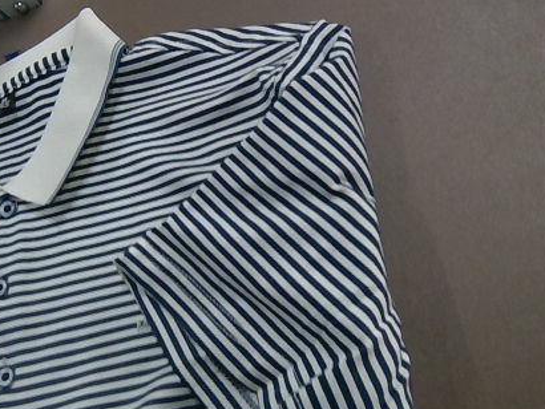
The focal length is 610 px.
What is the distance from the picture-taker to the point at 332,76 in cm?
30.0

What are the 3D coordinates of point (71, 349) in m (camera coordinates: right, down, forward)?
(-0.103, 0.075, 0.307)

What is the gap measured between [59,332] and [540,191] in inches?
9.45

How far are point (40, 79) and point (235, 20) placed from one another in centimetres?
13.0

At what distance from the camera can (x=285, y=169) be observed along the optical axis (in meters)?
0.291

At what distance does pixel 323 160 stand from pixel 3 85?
230mm

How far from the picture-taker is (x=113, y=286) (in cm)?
31.5

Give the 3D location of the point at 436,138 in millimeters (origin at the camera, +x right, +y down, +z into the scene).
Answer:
(76, -30, 291)

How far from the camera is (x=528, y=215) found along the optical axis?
26.5cm

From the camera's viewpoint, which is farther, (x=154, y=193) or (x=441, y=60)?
(x=154, y=193)

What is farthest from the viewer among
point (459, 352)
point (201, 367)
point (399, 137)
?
point (399, 137)

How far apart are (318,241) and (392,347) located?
0.183 feet

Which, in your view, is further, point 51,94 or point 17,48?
point 17,48

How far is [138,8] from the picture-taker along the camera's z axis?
0.386 metres

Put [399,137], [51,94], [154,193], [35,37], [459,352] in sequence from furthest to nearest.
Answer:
[35,37] > [51,94] > [154,193] > [399,137] > [459,352]

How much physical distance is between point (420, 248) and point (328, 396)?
3.02 inches

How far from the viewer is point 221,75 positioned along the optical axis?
342 millimetres

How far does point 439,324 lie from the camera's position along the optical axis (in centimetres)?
25.9

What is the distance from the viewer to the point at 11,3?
0.407 meters

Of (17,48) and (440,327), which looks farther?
(17,48)

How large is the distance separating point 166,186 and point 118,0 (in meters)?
0.145

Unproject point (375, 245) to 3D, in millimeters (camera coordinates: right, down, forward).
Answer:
(44, 17, 264)

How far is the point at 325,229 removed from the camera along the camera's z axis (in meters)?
0.273
